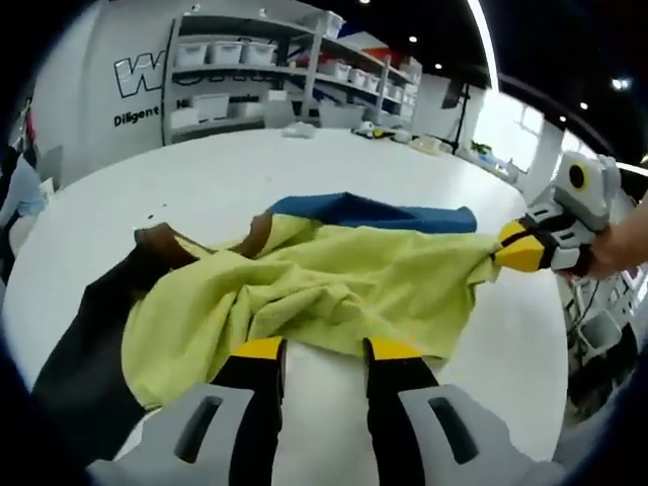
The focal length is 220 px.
<question>Does the white table @ column 254, row 173 lie beyond 30 centimeters of the camera? Reply YES or NO.</question>
<answer>YES</answer>
<question>Of the surface at column 425, row 80 and the surface at column 313, row 290, is the latter farther from the camera? Reply YES or NO.</question>
<answer>NO</answer>
<question>Tell me the distance from the camera to the garment @ column 333, row 289.</question>
<answer>14.0 centimeters</answer>
